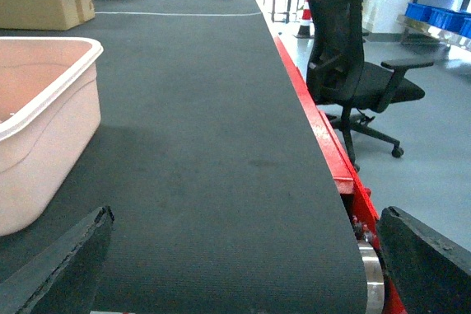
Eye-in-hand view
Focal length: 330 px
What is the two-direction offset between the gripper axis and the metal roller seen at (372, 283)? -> Right by 15.9 centimetres, down by 23.9 centimetres.
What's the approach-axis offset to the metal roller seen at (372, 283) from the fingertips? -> 15.4 centimetres.
